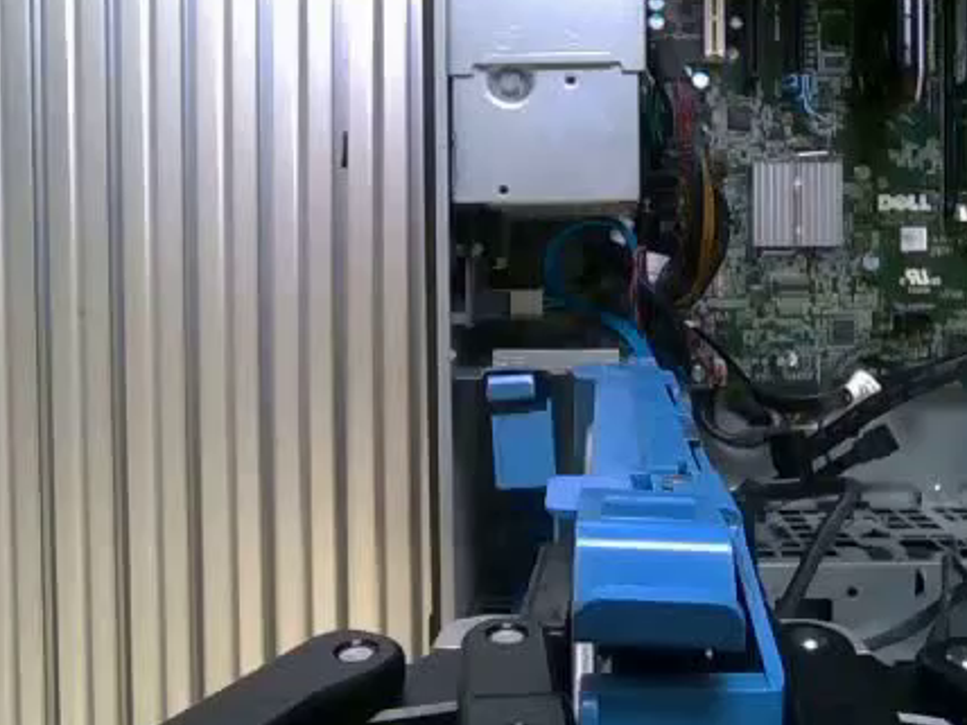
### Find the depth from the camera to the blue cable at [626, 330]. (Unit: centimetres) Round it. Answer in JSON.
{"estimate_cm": 36}

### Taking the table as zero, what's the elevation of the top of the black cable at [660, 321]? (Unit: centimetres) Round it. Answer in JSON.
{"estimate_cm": 10}

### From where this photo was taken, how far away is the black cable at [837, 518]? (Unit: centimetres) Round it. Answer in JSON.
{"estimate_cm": 27}

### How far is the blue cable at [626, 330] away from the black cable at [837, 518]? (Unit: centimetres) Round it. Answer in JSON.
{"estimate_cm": 12}

